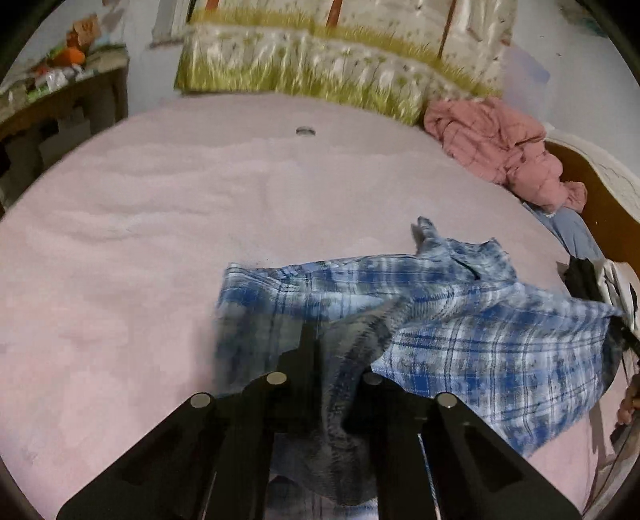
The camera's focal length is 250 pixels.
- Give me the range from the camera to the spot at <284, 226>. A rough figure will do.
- Roughly 29cm from the viewpoint.
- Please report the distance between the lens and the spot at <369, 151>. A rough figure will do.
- I'd say 54cm.
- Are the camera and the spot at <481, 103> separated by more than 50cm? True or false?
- True.
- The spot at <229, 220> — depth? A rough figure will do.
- Approximately 27cm.
